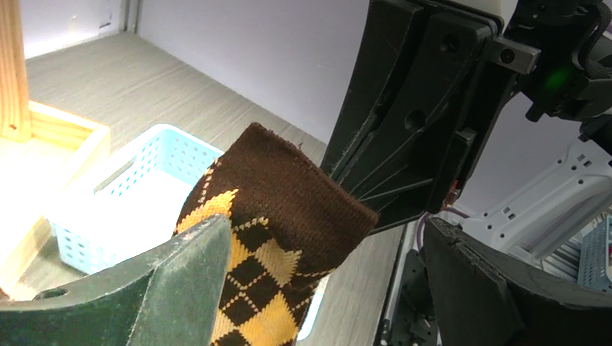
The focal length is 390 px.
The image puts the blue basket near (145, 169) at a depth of five hundred fifty-two millimetres.
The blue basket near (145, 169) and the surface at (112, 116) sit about one hundred fifty-eight millimetres from each other.
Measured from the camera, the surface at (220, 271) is one hundred thirty-six millimetres away.
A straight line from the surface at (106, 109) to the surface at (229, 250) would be six hundred one millimetres long.
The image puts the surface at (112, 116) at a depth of six hundred forty-eight millimetres.
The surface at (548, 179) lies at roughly four hundred forty-seven millimetres from the camera.
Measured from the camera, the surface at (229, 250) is one hundred forty-eight millimetres away.
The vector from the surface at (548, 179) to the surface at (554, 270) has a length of four hundred fifty millimetres.
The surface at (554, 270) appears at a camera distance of seven hundred seventy-eight millimetres.
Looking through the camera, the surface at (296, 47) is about seven hundred sixty-nine millimetres away.
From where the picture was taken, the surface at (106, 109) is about six hundred fifty-four millimetres away.
